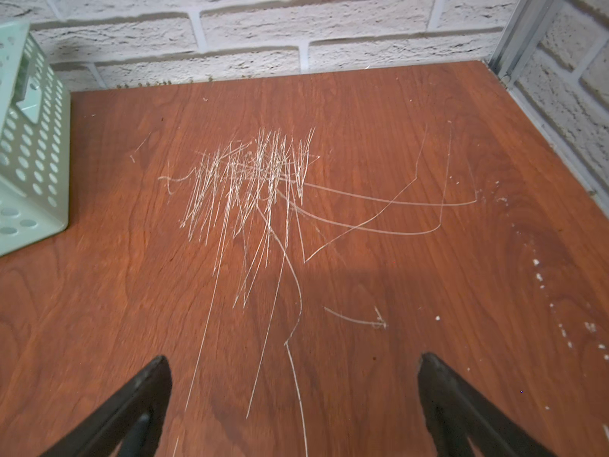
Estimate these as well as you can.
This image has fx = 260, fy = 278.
Check whether the mint-green basket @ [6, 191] sits less than 40 cm away from the jaw tips. Yes
